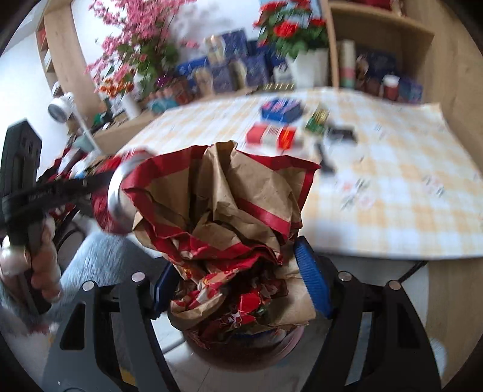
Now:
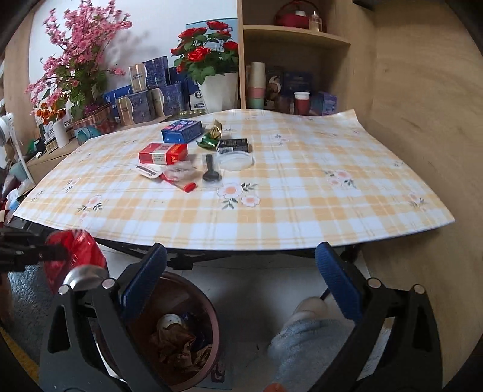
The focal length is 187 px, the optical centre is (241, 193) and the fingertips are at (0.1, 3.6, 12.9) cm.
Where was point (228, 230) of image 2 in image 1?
[349, 233]
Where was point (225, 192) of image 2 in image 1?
[342, 190]
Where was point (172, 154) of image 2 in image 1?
[284, 141]
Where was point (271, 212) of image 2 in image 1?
[383, 216]
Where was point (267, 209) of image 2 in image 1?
[380, 212]
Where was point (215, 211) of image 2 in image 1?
[336, 210]
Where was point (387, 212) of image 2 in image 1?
[466, 230]
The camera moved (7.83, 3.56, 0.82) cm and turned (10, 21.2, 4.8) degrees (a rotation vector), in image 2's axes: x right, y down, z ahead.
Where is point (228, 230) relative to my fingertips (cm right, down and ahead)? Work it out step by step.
Same point in image 1: (349, 233)
Lens distortion: too large to triangulate
Depth by eye ≈ 22.6 cm
Right of the camera ≈ -1.7 cm
Down from the camera ≈ 4.6 cm
From the fingertips = (right, down, depth) − fingertips = (-1.7, 4.6, 22.6) − (0.1, 3.6, 12.9) = (-1.8, 1.0, 9.7) cm
Between the fingers? no
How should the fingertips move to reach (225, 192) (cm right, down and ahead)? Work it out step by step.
Same point in image 1: (342, 190)
Lens distortion: too large to triangulate
Depth by eye ≈ 28.5 cm
Right of the camera = (x − centre x) × depth ÷ focal length = (225 − 241) × 28.5 ÷ 187 = -2.4 cm
Down from the camera = (y − centre y) × depth ÷ focal length = (192 − 193) × 28.5 ÷ 187 = -0.2 cm
From the fingertips = (right, down, depth) − fingertips = (-2.4, -0.2, 28.5) − (0.1, 3.6, 12.9) = (-2.5, -3.8, 15.6) cm
Between the fingers? no
